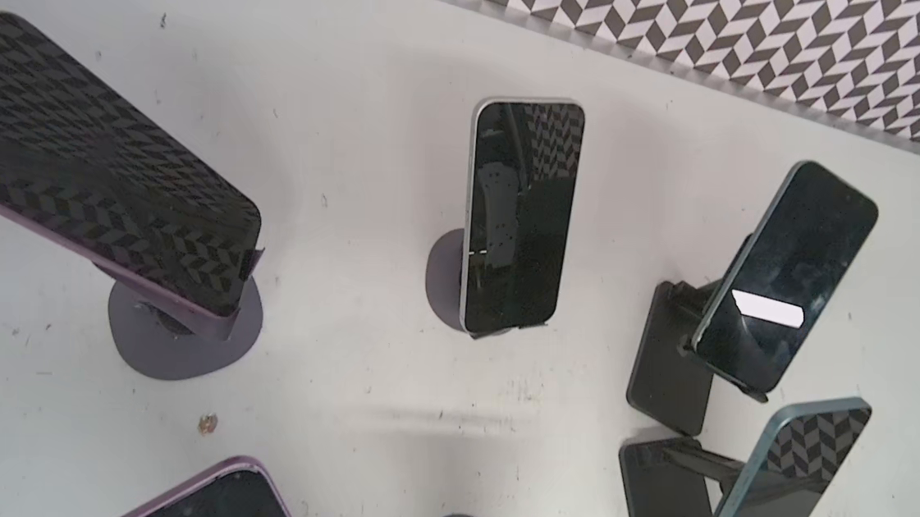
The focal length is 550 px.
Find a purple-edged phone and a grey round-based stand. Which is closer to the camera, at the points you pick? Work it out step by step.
Purple-edged phone: pixel (25, 134), depth ≈ 22.1 cm
Grey round-based stand: pixel (172, 347), depth ≈ 34.9 cm
Depths: 22.1 < 34.9
Closer to the camera: purple-edged phone
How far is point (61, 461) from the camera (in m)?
0.312
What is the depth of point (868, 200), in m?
0.385
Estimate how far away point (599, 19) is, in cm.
56.7
